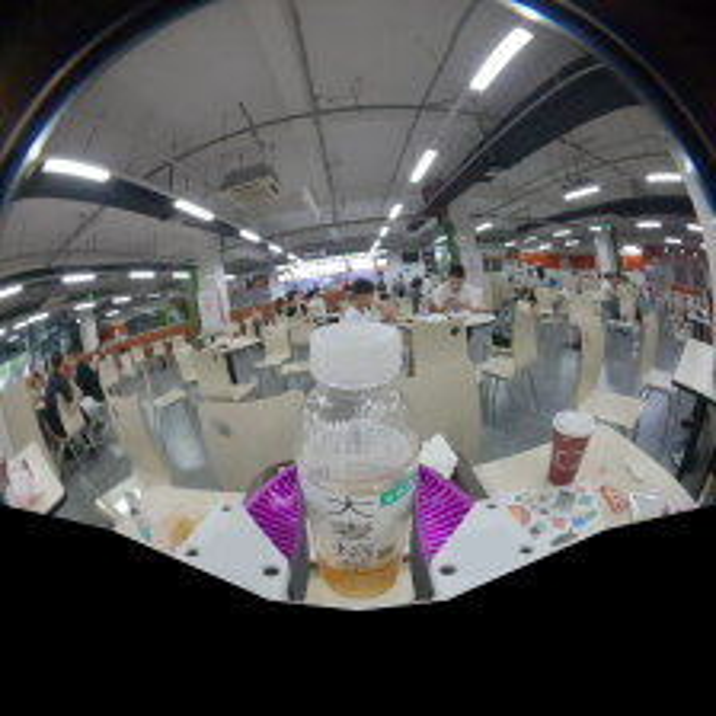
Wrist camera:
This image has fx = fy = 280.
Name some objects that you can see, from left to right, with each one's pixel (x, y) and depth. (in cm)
1. beige chair: [148, 471], 97.9 cm
2. beige chair: [209, 365], 197.4 cm
3. beige chair: [241, 439], 74.1 cm
4. ceiling air conditioner: [244, 186], 335.6 cm
5. ceiling light: [423, 164], 320.9 cm
6. beige chair: [445, 404], 77.7 cm
7. beige chair: [500, 369], 183.0 cm
8. sticker sheet: [557, 516], 30.3 cm
9. red paper cup: [573, 433], 33.8 cm

